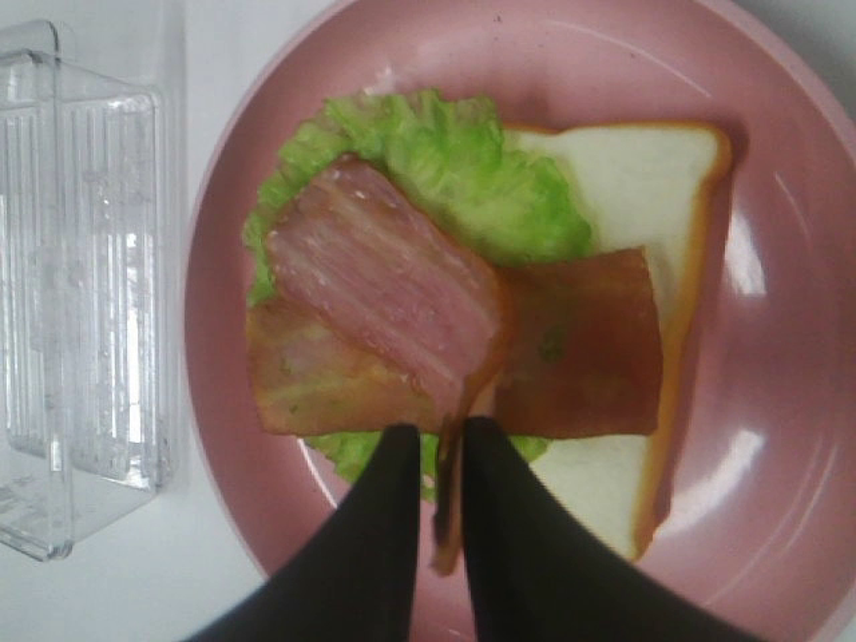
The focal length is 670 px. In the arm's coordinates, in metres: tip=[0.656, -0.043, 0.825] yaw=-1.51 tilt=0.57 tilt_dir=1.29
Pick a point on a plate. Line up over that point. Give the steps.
Plate: at (756, 541)
Where the gripper would land: (532, 392)
Offset right in the image ≈ 0.051 m
Offset up in the image ≈ -0.035 m
Image right, in the arm's axes = (cos(yaw), sin(yaw)) = (cos(-1.51), sin(-1.51)) = (0.061, -0.998)
Image up, in the arm's axes = (-sin(yaw), cos(yaw)) = (0.998, 0.061)
Move = offset right * image right + offset up * image up = 0.051 * (0.061, -0.998) + (-0.035) * (0.998, 0.061) = (-0.032, -0.053) m
Goal = tip + move = (0.656, -0.043) + (-0.032, -0.053) = (0.624, -0.096) m
Length of the move = sqrt((-0.032)^2 + (-0.053)^2) = 0.062 m
Lined up before moving (within 0.02 m)? 0.062 >= 0.02, so no
